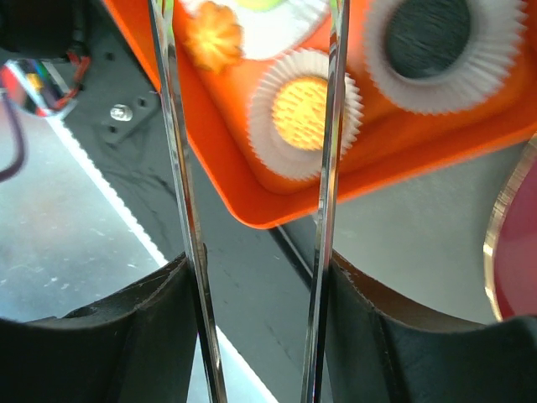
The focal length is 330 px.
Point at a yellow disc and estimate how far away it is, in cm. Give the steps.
Location: (299, 108)
Edge pixels: (296, 147), (301, 77)
Size in pixels = sqrt((301 - 296)^2 + (147 - 77)^2) = 70 px
Physical size ≈ 4.5 cm
Distance = focal length * physical size / size in pixels = 330 * 4.5 / 70 = 21.2 cm
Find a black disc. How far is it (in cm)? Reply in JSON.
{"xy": [428, 31], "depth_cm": 17.6}
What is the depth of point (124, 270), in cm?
34.8
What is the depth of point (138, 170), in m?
0.287
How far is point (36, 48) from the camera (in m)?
0.218
